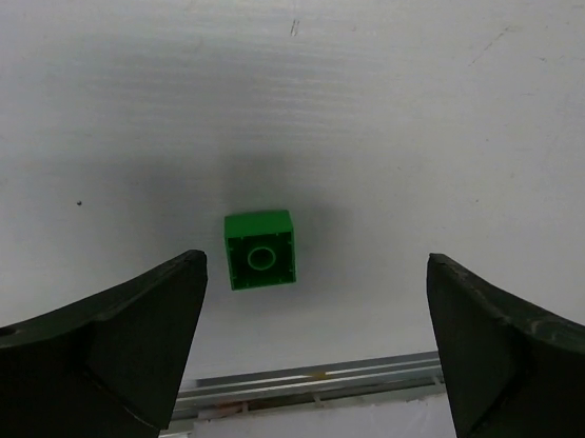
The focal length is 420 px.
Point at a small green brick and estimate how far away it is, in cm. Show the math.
Pixel: (258, 238)
Edges: (256, 213), (265, 285)
Apparent span = sqrt((265 - 256)^2 + (285 - 213)^2) = 73 px
Physical span: about 3.6 cm
Depth = focal length * physical span / apparent span = 420 * 3.6 / 73 = 20.7 cm
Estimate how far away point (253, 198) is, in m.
0.20
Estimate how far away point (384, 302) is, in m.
0.26
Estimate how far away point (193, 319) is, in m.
0.14
